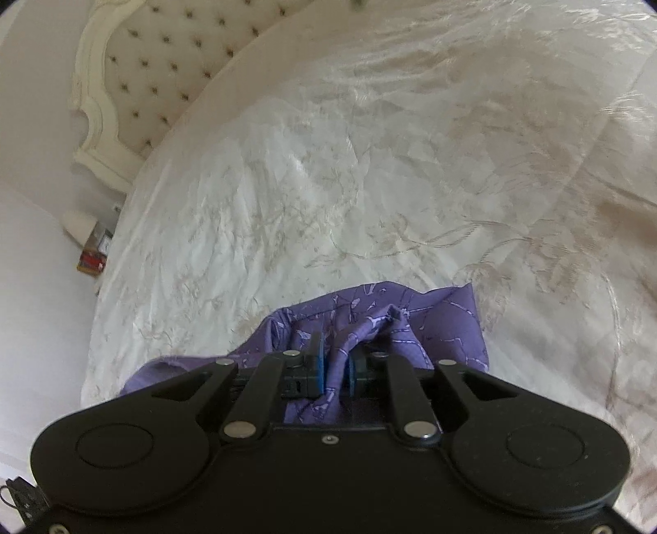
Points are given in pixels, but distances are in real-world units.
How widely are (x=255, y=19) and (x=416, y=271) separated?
1341 millimetres

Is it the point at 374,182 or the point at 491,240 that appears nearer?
the point at 491,240

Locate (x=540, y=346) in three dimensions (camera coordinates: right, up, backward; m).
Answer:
(0.130, -0.043, -0.156)

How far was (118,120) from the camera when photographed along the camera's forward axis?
3.432ft

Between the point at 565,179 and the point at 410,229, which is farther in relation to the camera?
the point at 410,229

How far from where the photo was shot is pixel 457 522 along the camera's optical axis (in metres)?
0.034

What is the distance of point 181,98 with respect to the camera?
109.5 cm

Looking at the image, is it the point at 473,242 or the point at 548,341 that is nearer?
the point at 548,341

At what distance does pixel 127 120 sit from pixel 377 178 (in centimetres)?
142.1

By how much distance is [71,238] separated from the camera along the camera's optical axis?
1.368m

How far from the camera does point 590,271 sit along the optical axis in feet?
0.461

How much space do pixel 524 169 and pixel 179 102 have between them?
4.723 ft

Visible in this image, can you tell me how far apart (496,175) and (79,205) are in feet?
6.451

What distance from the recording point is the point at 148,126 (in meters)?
1.132

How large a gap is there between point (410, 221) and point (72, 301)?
1.953 m

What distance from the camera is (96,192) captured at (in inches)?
50.49

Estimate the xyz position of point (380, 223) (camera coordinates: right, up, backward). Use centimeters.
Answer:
(4.4, 5.0, -27.8)

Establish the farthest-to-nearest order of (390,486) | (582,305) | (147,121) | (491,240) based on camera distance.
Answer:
1. (147,121)
2. (491,240)
3. (582,305)
4. (390,486)

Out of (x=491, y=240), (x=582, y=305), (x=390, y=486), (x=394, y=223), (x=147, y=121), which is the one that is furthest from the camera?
(x=147, y=121)

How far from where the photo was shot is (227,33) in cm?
93.3

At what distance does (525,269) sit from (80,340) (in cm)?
193.7

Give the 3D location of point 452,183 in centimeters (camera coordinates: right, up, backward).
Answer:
(9.9, 7.7, -23.1)

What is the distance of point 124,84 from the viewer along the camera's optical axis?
92.8 cm
